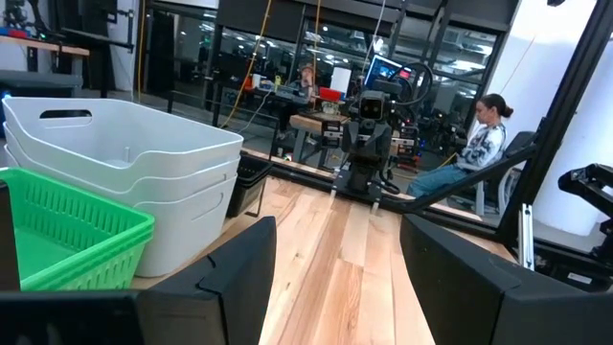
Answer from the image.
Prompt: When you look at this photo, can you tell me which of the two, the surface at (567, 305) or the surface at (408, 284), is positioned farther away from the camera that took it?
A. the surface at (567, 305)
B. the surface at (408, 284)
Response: B. the surface at (408, 284)

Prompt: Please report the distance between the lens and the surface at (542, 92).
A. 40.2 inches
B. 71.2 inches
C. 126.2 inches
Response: C. 126.2 inches

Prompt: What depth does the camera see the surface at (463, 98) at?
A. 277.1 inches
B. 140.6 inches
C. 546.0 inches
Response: B. 140.6 inches

